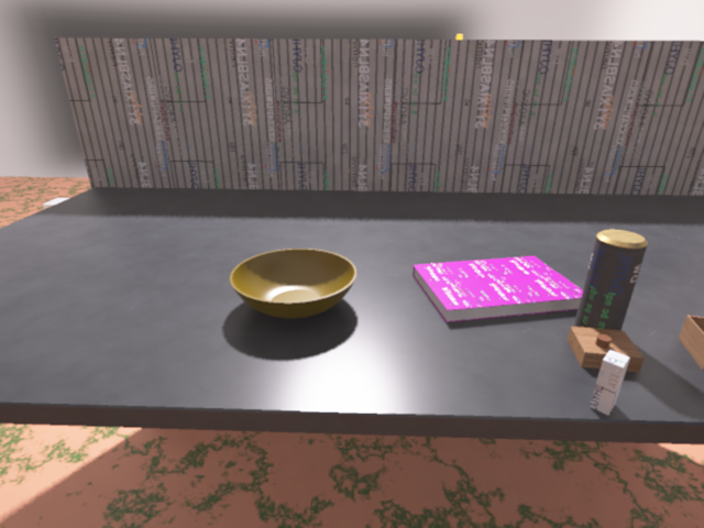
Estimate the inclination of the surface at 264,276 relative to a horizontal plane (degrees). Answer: 47
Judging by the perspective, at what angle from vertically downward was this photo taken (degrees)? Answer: 66
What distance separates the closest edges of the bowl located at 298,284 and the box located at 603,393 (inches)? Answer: 12
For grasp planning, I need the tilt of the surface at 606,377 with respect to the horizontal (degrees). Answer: 90
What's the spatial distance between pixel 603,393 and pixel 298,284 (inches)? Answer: 17
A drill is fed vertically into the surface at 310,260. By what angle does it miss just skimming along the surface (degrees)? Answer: 30
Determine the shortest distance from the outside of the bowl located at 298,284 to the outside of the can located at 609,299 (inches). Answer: 12
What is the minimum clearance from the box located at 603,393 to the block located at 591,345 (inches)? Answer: 2
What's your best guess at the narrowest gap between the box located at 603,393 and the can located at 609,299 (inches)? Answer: 4
